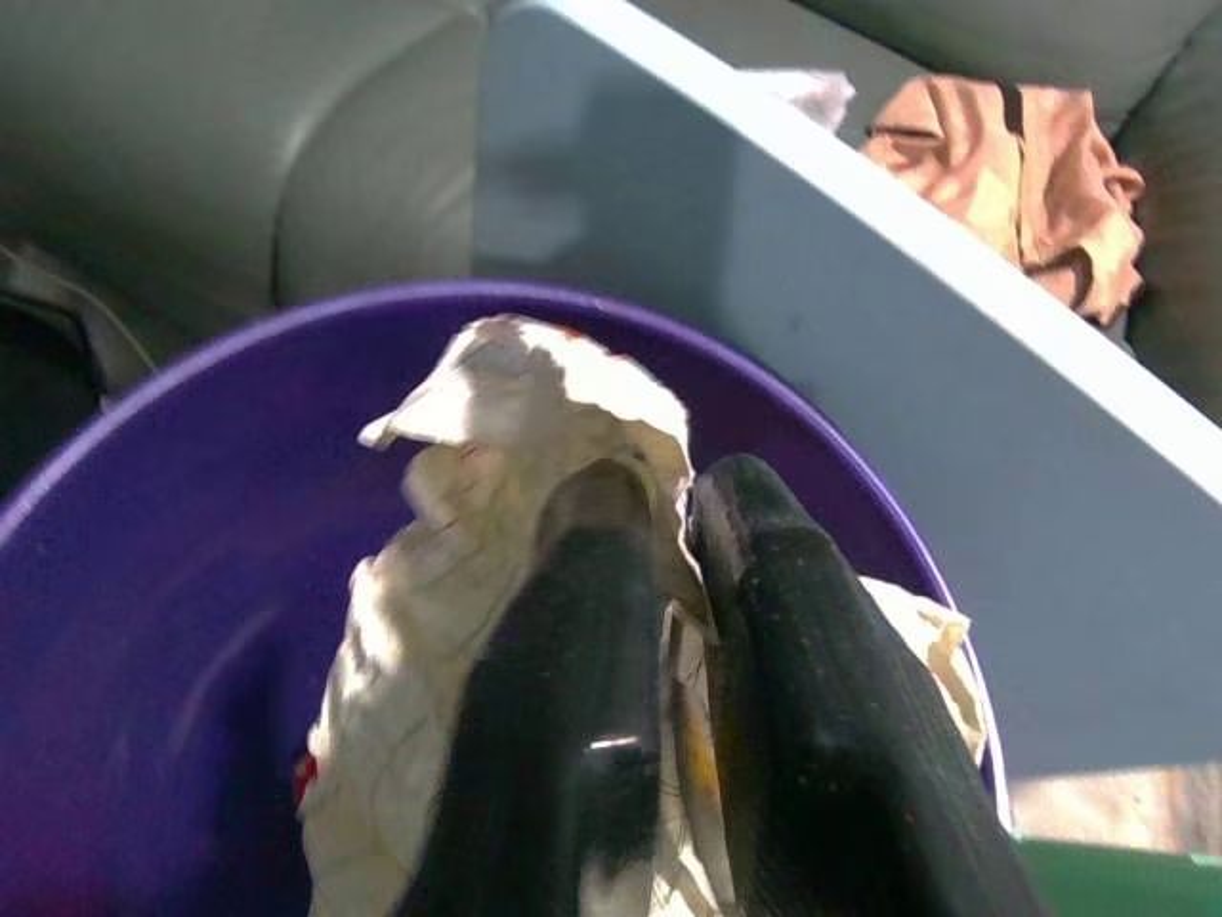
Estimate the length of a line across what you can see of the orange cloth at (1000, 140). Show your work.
True size: about 20.8 cm
Edges: (917, 78), (1141, 245)
Apparent size = sqrt((1141 - 917)^2 + (245 - 78)^2) = 279 px
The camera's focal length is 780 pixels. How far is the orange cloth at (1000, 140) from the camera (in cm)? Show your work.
Distance = focal length * true size / apparent size = 780 * 20.8 / 279 = 58.2 cm
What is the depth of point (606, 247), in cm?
29.9
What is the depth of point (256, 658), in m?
0.299
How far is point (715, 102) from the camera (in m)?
0.241
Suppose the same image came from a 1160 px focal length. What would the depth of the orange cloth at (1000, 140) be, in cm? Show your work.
Distance = focal length * true size / apparent size = 1160 * 20.8 / 279 = 86.5 cm
